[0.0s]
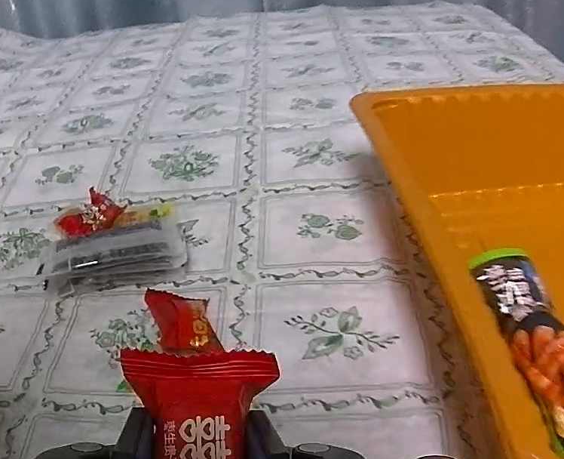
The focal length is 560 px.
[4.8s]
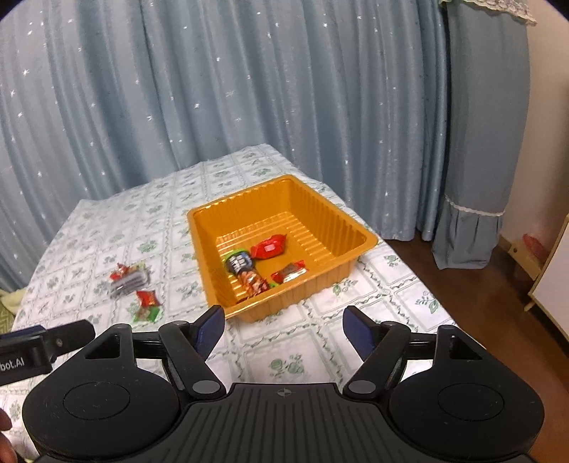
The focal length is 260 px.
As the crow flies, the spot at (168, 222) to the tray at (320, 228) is 14.4 inches.
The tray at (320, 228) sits 17.1 inches from the camera.
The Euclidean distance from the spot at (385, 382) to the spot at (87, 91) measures 43.1 inches.
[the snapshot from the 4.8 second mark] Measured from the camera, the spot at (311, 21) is 28.4 inches away.
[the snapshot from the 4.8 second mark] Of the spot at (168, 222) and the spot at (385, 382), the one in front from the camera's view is the spot at (385, 382).
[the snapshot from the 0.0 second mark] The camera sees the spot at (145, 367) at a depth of 5.5 inches.
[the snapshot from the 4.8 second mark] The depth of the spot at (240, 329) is 13.0 inches.
